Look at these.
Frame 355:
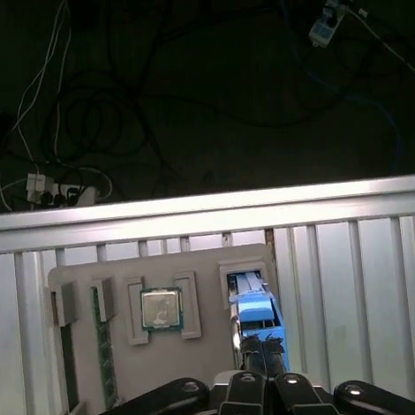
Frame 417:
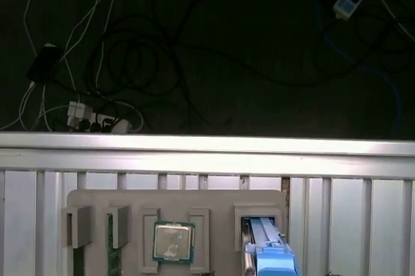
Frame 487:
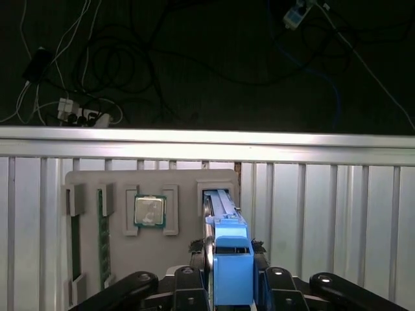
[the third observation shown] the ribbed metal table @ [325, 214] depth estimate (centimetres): 31.8
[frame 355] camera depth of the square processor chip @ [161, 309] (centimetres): 30.7
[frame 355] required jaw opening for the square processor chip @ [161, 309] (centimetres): 3.6
